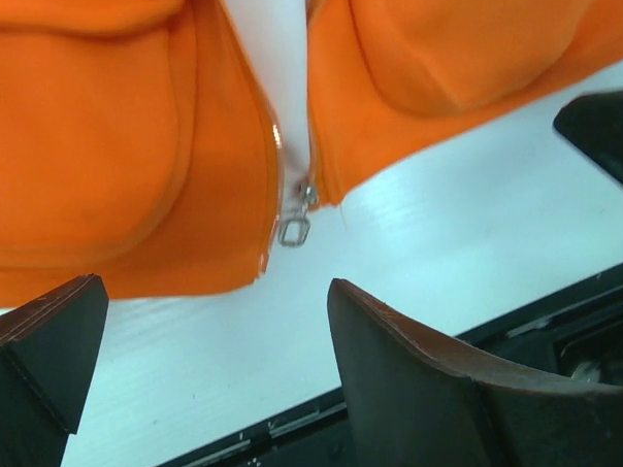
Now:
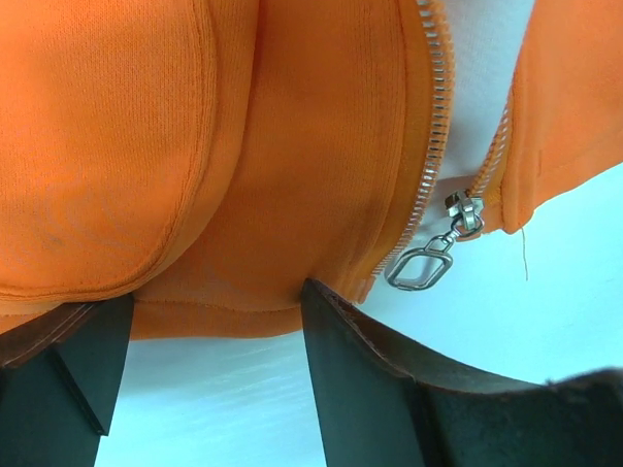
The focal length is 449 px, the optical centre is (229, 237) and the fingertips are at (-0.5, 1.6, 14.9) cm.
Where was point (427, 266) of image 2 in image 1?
[300, 228]
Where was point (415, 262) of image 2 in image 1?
[292, 226]
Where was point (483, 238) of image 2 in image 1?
[321, 209]
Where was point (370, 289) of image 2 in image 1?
[270, 246]
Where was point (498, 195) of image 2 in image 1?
[323, 184]
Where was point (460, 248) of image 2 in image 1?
[311, 215]
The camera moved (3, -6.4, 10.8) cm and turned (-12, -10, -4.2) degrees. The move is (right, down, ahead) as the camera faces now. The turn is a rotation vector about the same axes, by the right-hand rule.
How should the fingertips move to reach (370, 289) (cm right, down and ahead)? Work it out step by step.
In image 1: (270, 246)
Lens distortion: small
Without the rotation = (270, 246) rotated by (12, 10, 4.2) degrees = (356, 156)
Disparity in y = 156 − 289 = -133 px
Pixels from centre = 156 − 237 = -81 px
Depth = (focal length × move down − pixels from centre × move ahead) ÷ disparity = (449 × (-6.4) − (-81) × 10.8) ÷ (-133) = (-2873.6 − (-874.8)) ÷ (-133) = -1998.8 ÷ (-133) = 15.0 cm
Right of the camera = (x − centre x) × depth ÷ focal length = (370 − 229) × 15.0 ÷ 449 = 4.7 cm
Down from the camera = (y − centre y) × depth ÷ focal length = (289 − 237) × 15.0 ÷ 449 = 1.7 cm
From the fingertips = (right, down, depth) − fingertips = (4.7, 1.7, 15.0) − (-0.5, 1.6, 14.9) = (5.2, 0.1, 0.1) cm
Between the fingers? no
